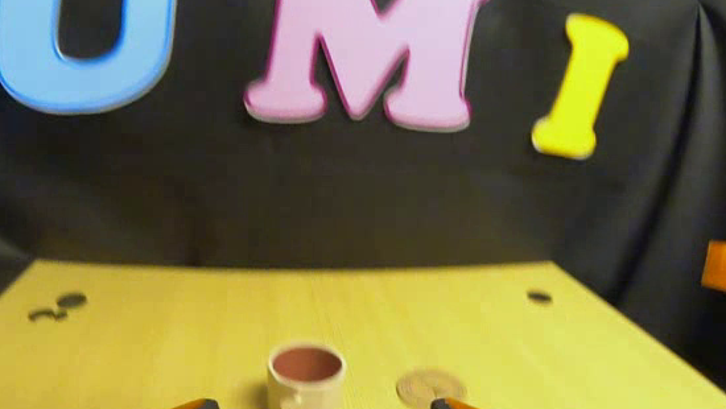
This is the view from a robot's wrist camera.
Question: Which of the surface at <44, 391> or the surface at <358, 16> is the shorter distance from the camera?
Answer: The surface at <44, 391>

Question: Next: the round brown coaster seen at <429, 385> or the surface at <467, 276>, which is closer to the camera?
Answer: The round brown coaster seen at <429, 385>

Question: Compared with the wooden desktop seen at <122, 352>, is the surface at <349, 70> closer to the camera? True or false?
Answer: False

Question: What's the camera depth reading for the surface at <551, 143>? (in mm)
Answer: 768 mm

